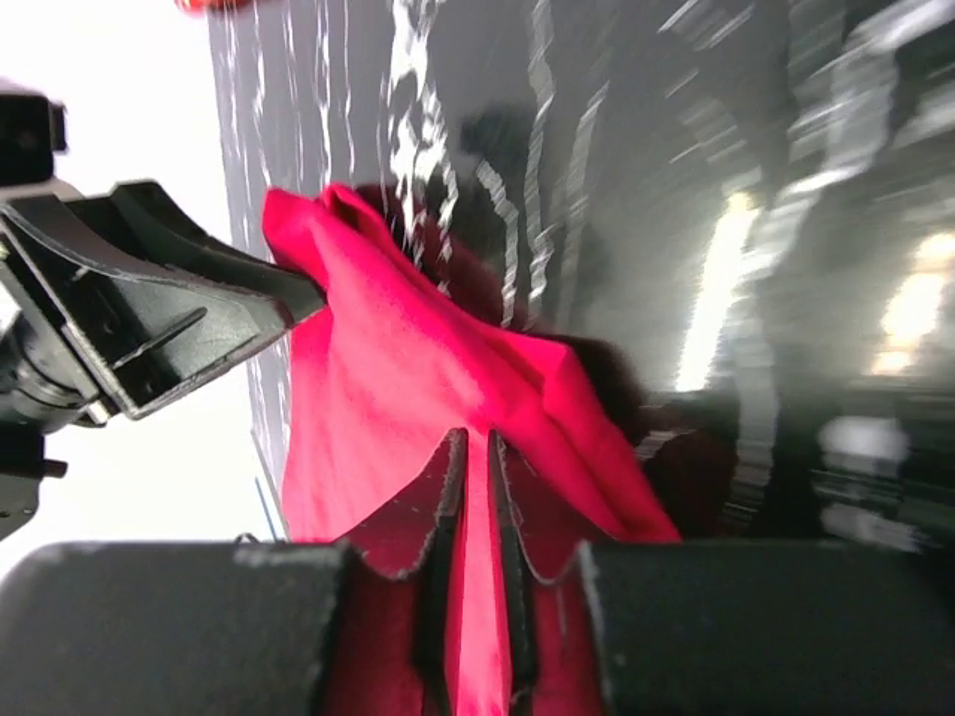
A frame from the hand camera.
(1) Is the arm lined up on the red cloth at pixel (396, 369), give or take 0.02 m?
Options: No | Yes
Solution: No
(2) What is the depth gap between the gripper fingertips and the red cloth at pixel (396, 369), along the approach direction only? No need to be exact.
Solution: 0.04 m
